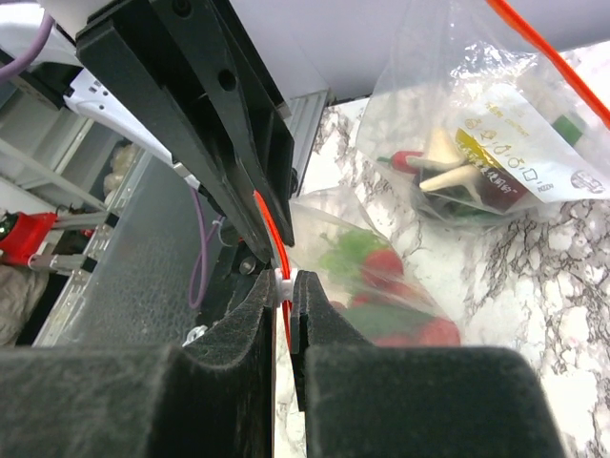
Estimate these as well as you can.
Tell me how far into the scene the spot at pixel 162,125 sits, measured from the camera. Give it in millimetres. ~173 mm
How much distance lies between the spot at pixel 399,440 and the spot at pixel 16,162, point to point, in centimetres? ~242.9 cm
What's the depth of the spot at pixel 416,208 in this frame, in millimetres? ~444 mm
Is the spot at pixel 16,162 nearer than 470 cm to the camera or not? yes
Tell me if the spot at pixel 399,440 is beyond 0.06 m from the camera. no
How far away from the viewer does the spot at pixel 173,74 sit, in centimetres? ~17.2 cm
